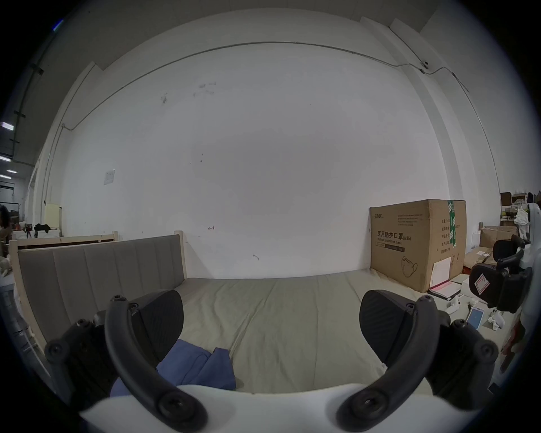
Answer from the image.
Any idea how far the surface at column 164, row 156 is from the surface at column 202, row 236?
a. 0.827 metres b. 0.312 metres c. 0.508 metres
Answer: a
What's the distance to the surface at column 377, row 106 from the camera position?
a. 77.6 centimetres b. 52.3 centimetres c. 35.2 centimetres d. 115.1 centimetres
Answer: d
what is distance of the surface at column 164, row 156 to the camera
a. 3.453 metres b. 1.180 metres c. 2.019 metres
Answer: b
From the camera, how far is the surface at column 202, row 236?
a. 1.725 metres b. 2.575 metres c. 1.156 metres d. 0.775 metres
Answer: c
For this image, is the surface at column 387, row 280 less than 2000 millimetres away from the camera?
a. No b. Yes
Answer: b
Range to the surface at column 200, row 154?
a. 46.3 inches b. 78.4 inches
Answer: a
